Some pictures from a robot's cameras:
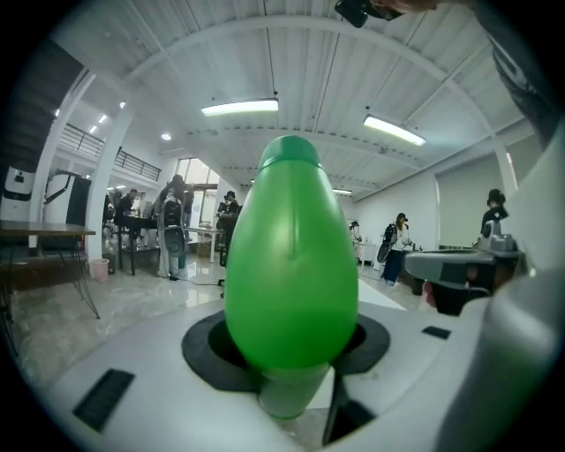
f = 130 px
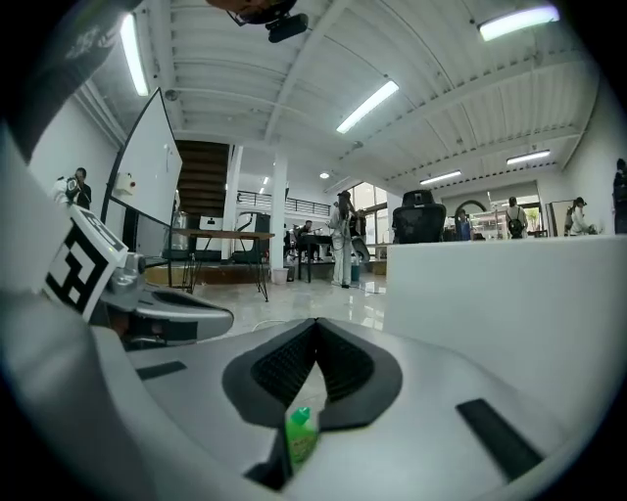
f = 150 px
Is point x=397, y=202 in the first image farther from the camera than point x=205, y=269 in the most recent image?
yep
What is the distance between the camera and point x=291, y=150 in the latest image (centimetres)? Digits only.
291
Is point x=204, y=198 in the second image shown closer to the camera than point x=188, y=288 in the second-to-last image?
nope
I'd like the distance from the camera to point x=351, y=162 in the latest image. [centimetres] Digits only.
352
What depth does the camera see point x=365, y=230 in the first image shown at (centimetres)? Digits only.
514
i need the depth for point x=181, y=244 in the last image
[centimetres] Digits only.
263
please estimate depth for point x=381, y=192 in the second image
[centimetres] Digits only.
585
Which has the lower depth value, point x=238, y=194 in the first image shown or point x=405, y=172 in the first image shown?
point x=405, y=172 in the first image shown
